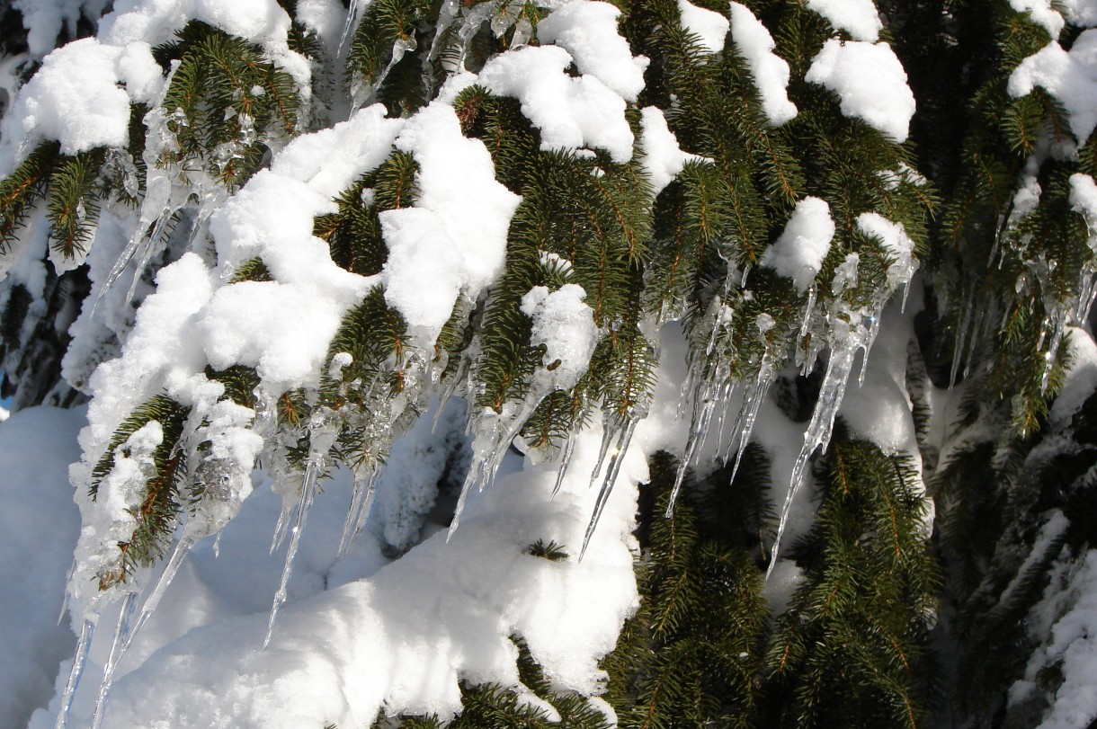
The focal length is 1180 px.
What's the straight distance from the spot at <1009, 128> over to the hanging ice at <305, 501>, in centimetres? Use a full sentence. The vector from the spot at <1009, 128> to the hanging ice at <305, 501> has a length of 76.0cm.
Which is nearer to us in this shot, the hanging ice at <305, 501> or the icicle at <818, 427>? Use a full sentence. Between the hanging ice at <305, 501> and the icicle at <818, 427>, the lens is nearest to the hanging ice.
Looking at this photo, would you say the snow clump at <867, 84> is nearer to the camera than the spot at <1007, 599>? yes
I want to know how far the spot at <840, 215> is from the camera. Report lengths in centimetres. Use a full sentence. Looking through the camera, the spot at <840, 215> is about 102.8cm away.
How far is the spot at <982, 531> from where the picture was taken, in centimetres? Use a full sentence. The distance between the lens and the spot at <982, 531> is 132.1cm.
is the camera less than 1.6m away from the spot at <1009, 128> yes
